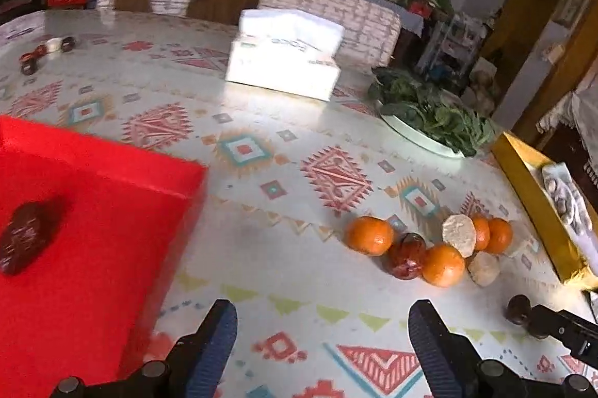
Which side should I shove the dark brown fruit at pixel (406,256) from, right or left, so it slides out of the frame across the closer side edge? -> Left
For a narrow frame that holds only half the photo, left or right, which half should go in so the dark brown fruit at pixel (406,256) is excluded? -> Left
